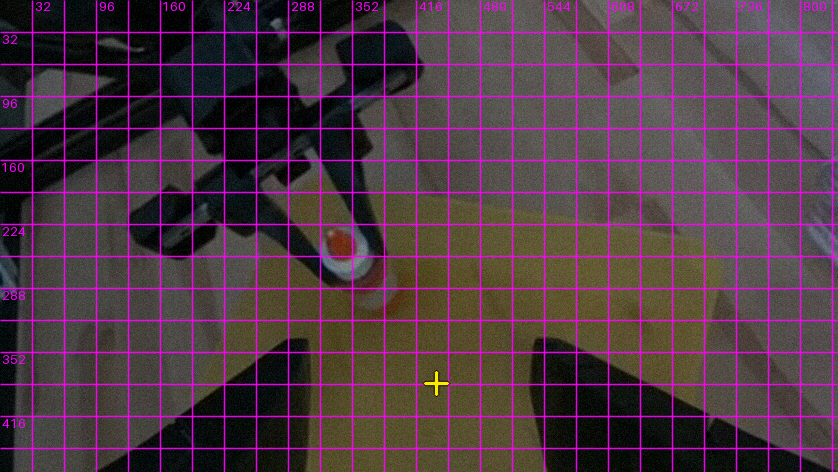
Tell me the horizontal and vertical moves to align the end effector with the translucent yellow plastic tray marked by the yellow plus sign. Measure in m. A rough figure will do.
0.03 to the right, then 0.15 down
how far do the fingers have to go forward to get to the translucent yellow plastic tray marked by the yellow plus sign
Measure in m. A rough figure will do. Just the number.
0.25
